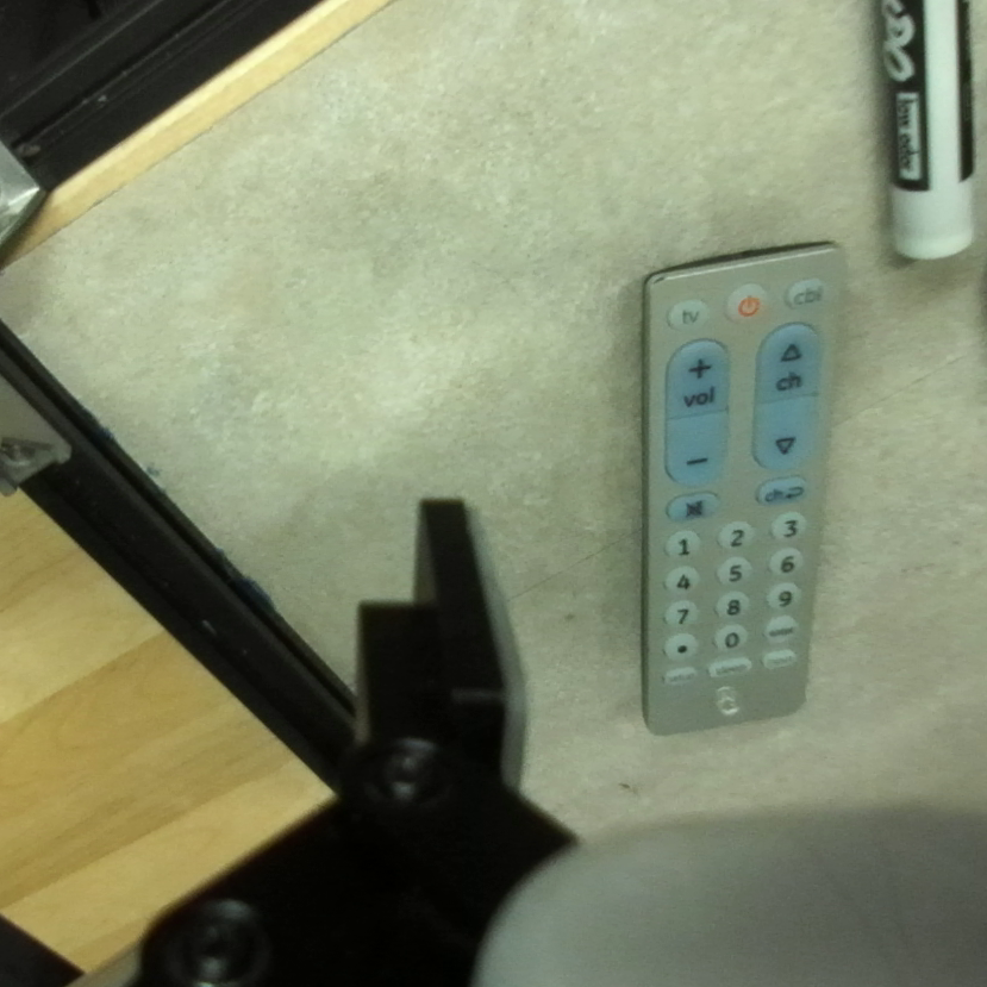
Does hugging the right side of the frame give less or more clearance from the remote than hugging the left side? Format: JSON Answer: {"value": "less"}
After exchanging the two side halves of this picture, would the left half contain the remote? Format: JSON Answer: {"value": "yes"}
